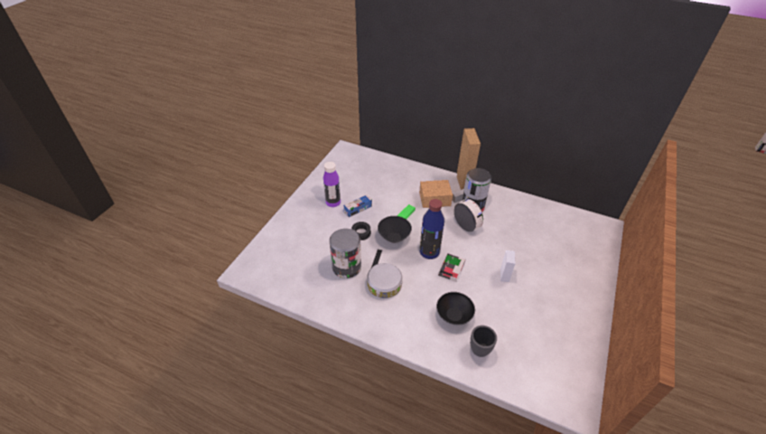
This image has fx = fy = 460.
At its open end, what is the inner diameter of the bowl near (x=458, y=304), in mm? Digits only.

85

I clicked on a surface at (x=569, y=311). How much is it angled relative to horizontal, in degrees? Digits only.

0

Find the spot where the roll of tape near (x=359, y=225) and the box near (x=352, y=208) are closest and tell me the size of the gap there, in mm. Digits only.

42

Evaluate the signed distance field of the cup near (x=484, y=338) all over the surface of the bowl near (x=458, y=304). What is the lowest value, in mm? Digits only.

28

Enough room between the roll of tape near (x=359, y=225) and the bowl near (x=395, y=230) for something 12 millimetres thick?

Yes.

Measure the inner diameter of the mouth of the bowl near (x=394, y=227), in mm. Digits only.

88

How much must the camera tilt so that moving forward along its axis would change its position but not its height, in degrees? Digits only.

45

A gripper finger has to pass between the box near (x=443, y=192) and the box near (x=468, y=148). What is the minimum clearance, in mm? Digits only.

42

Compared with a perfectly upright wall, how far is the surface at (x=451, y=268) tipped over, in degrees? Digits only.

90

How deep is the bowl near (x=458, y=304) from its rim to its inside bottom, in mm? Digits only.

28

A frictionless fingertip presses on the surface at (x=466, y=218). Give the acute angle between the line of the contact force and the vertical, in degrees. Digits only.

89

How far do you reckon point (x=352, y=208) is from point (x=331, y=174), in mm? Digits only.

112

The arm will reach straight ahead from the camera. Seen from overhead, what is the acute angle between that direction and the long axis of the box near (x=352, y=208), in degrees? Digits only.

55

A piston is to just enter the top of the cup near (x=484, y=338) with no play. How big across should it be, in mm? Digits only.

46

